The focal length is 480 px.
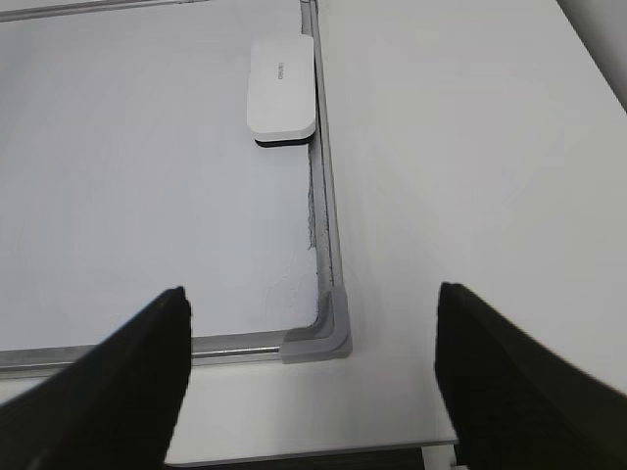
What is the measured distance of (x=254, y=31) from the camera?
536 millimetres

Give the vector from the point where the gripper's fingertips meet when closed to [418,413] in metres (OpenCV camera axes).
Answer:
(0.067, 0.101, 0.190)

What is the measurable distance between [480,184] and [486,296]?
0.102m

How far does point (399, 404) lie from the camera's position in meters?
0.315

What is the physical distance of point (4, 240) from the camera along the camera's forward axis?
40.4 cm

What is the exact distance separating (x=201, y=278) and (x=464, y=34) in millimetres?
374

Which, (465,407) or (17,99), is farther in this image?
(17,99)

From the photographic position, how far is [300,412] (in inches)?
12.49

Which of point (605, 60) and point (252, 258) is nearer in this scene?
point (252, 258)

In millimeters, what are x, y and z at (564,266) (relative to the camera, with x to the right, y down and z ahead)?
(184, 37, 357)

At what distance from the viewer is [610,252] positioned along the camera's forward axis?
36.0 cm

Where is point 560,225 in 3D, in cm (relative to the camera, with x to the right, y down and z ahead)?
(19.1, 0.7, 37.7)

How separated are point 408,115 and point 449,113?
1.50 inches

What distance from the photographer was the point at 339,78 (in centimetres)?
49.1

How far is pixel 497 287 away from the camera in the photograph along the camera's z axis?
354 mm

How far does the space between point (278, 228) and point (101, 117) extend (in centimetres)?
23.1

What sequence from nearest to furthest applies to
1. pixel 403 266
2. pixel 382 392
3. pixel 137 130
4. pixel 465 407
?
pixel 465 407 < pixel 382 392 < pixel 403 266 < pixel 137 130

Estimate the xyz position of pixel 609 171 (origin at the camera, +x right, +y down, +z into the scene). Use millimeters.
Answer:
(244, -38, 402)

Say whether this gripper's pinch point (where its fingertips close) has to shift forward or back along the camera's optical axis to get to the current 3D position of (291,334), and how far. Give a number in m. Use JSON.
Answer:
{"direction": "forward", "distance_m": 0.210}

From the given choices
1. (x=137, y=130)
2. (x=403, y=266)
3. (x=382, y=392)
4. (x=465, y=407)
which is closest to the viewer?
(x=465, y=407)

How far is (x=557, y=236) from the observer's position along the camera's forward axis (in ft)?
1.219

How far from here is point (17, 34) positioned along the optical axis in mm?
569

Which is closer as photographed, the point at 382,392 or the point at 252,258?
the point at 382,392

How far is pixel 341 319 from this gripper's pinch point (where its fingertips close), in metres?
0.218

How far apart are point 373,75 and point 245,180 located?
0.180 metres

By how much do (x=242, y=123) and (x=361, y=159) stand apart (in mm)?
120

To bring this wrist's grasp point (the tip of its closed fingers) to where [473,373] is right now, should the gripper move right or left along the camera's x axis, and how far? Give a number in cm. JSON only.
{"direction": "right", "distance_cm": 3.3}
